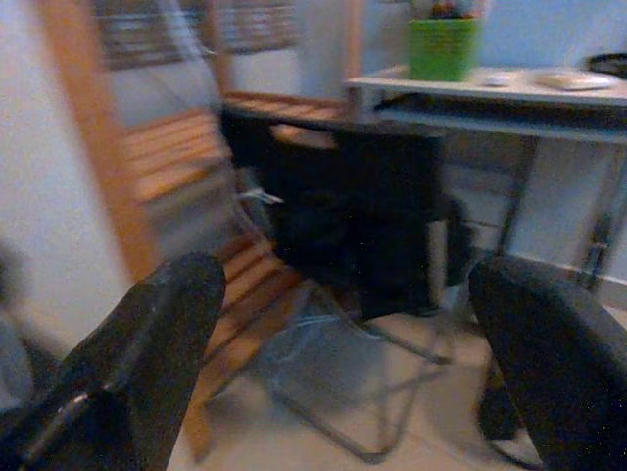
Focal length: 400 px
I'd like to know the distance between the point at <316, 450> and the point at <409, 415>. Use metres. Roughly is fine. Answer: Around 0.23 m.
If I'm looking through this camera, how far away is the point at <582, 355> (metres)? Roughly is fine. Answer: Around 0.06 m.
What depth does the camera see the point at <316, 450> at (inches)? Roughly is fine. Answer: Around 34 in.
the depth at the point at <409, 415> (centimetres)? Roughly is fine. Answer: Around 93 cm.
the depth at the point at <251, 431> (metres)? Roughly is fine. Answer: Around 0.90 m.
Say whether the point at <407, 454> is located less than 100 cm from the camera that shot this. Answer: Yes.
